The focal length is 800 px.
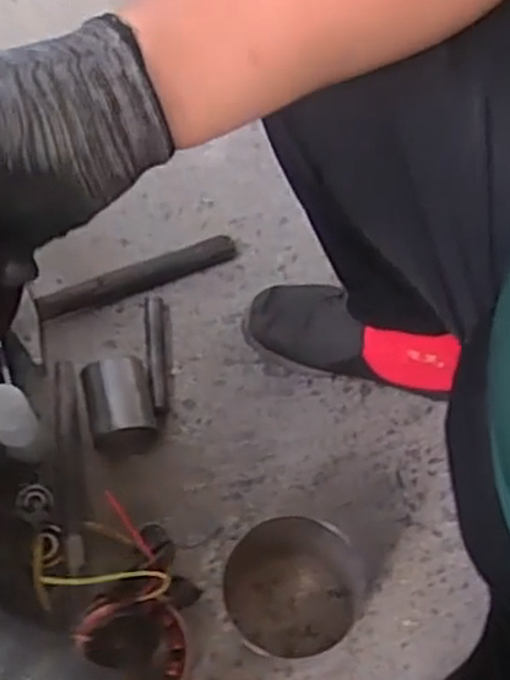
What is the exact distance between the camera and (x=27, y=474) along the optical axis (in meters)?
0.85

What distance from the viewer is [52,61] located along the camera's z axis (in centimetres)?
35.3

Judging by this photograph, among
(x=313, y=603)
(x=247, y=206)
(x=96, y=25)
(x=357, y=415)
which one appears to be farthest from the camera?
(x=247, y=206)

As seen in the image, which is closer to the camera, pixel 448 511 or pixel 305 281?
pixel 448 511

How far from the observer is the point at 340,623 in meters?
0.79

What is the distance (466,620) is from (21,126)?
26.13 inches

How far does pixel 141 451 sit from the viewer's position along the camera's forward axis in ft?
2.88

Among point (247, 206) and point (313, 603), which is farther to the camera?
point (247, 206)

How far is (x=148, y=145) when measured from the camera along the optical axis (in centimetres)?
39.2

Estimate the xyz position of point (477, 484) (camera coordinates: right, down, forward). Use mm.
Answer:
(143, 94, 504)

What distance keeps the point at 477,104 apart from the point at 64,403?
0.57m

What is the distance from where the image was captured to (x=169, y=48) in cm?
38.3

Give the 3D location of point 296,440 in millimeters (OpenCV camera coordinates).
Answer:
(46, 113, 877)

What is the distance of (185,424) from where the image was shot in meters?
0.90

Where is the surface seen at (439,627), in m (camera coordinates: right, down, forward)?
(0.189, 0.296, 0.789)

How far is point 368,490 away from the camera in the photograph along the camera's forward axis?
85.3 centimetres

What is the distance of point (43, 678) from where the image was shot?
0.715 feet

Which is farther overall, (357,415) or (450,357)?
(357,415)

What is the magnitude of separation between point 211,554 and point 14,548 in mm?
202

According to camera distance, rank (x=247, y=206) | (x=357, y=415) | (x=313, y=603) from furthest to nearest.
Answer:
(x=247, y=206)
(x=357, y=415)
(x=313, y=603)

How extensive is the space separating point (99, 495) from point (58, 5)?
0.72 meters

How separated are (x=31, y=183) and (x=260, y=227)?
2.106 ft

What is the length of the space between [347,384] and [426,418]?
0.317 feet
